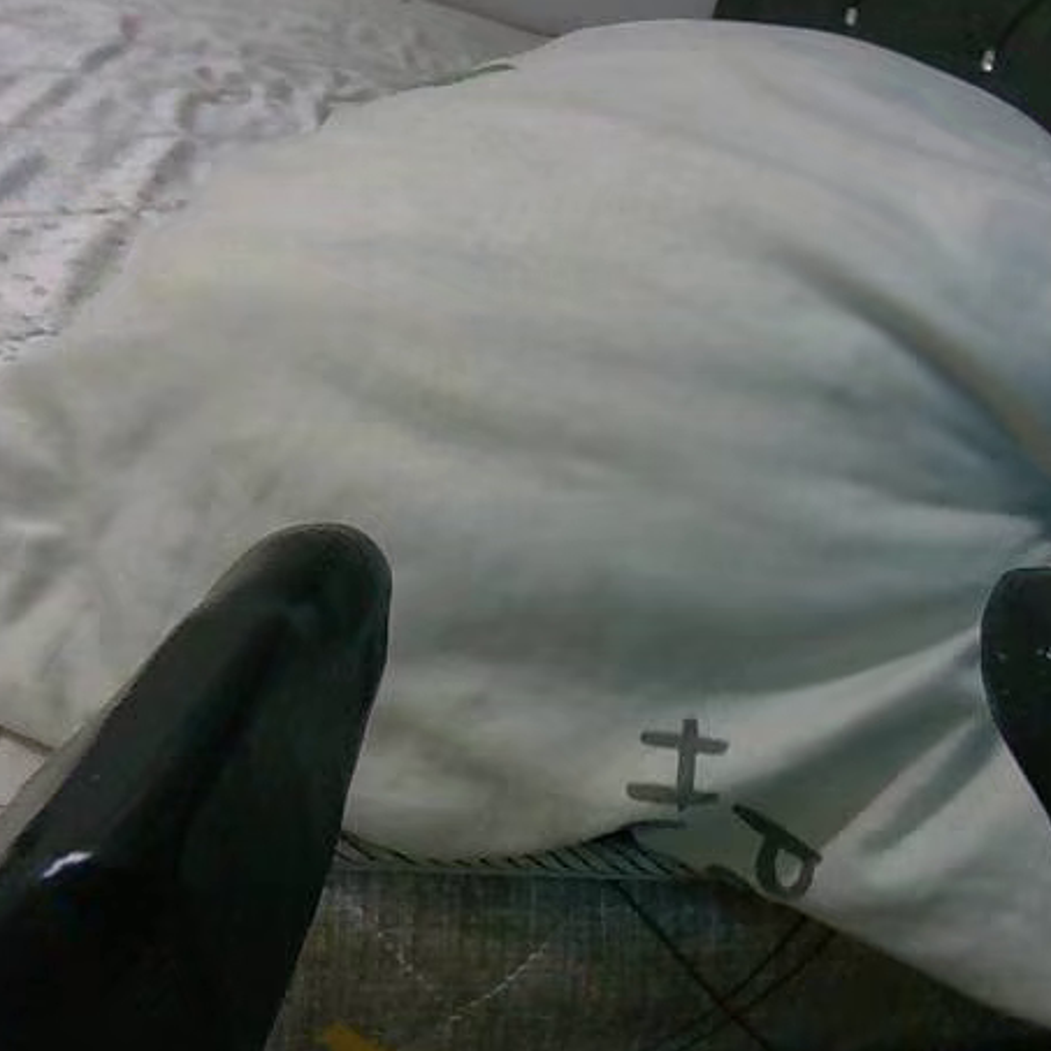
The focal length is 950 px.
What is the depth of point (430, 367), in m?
0.190
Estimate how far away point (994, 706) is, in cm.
10.4
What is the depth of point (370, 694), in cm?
9.6
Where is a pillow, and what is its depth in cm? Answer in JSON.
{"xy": [643, 421], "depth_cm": 18.5}
